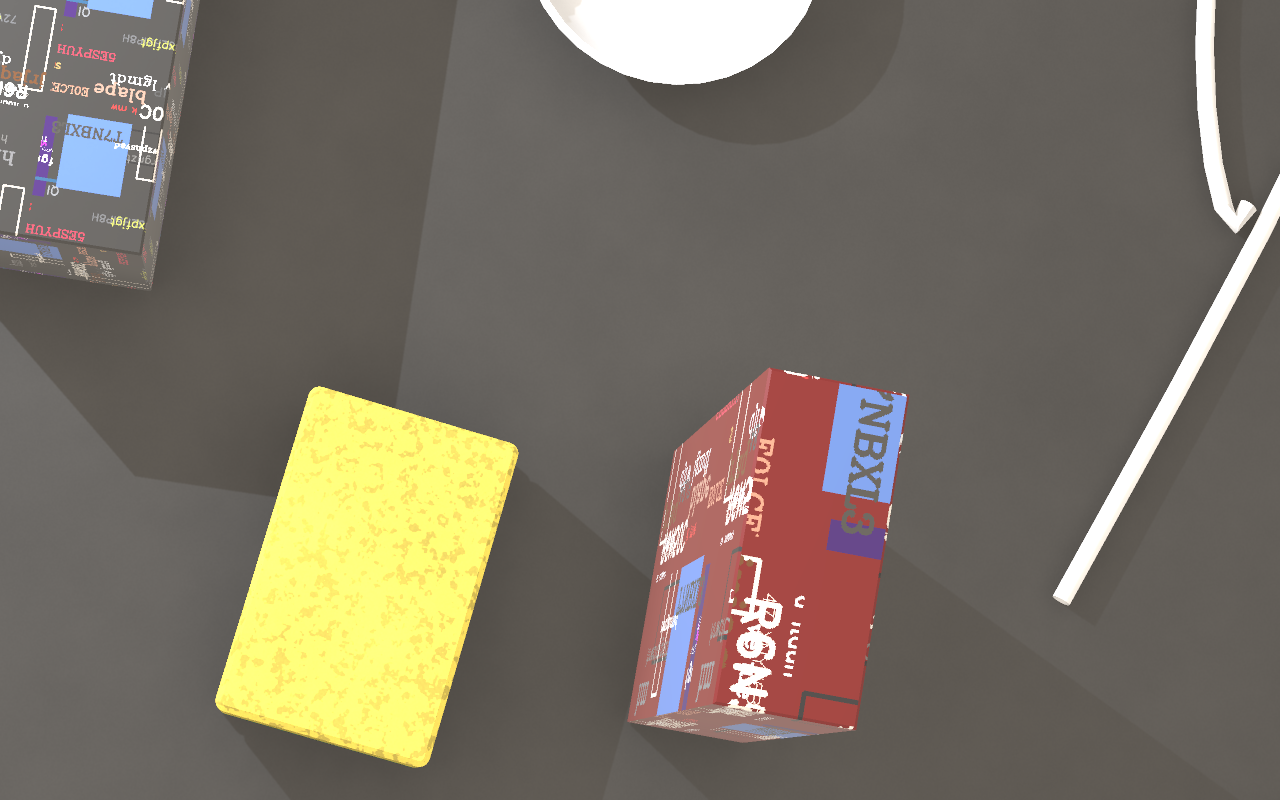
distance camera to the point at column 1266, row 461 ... 977 mm
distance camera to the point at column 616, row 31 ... 962 mm
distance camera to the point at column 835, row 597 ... 755 mm
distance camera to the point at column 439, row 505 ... 900 mm
